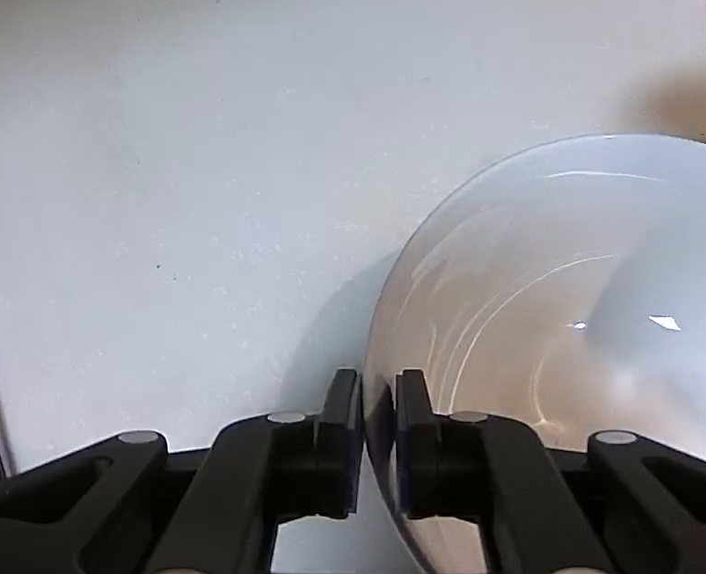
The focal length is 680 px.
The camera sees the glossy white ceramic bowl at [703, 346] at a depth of 0.19 m.
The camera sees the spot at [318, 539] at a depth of 0.21 m.
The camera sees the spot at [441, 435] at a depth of 0.11 m.
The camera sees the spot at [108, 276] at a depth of 0.27 m.
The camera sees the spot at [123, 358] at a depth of 0.25 m.
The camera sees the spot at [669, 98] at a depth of 0.31 m.
